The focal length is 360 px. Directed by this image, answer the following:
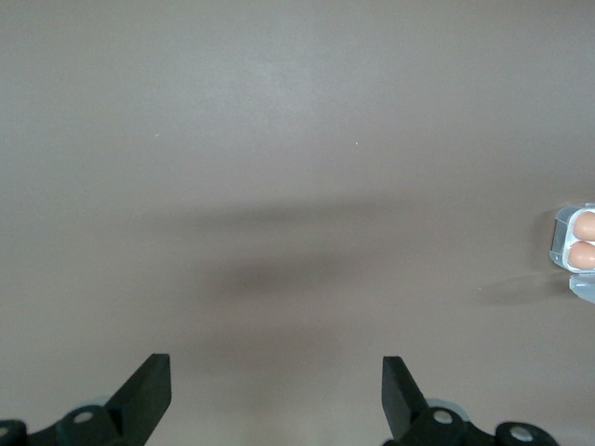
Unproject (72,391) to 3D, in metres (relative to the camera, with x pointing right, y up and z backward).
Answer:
(-0.362, -0.262, -0.569)

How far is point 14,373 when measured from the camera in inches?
21.85

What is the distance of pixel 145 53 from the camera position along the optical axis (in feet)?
1.528

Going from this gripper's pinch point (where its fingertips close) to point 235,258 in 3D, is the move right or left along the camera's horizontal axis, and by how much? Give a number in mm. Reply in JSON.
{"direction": "left", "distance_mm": 86}

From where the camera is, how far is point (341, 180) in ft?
1.711

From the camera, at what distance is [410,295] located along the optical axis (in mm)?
570

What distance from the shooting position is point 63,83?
0.467 m

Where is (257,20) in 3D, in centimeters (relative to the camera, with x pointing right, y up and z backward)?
(-5.5, 26.9, -46.6)

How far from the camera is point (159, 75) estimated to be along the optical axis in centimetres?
47.3

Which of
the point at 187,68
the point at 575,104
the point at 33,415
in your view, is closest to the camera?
the point at 187,68

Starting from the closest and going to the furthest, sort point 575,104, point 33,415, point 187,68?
point 187,68 < point 575,104 < point 33,415

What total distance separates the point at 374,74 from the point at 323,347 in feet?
1.368

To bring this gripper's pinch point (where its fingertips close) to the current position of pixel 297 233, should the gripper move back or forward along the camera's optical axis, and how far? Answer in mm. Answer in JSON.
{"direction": "forward", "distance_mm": 371}

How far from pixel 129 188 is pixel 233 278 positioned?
19.6 centimetres

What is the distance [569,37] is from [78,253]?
75.8 centimetres

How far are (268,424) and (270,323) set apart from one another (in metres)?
0.188

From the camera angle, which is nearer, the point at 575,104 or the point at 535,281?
the point at 575,104

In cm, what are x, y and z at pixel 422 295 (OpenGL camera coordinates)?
(19.4, -10.8, -57.1)

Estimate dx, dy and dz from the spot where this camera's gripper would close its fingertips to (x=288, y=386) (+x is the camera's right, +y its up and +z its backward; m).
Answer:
(-0.009, -0.201, -0.429)

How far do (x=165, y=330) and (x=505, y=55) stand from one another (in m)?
0.638

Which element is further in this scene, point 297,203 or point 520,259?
point 520,259

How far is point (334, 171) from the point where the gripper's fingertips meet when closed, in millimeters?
385

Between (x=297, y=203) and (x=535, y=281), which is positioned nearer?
(x=297, y=203)

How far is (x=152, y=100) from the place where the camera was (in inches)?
18.88

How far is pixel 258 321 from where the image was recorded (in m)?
0.563

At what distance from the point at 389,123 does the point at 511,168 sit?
20.2 centimetres

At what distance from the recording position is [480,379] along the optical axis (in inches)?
24.21
